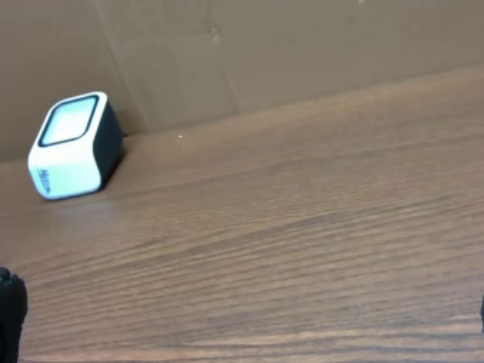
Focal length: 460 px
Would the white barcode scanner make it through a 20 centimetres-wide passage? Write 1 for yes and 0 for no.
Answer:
1
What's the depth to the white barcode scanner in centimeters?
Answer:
55.2 centimetres
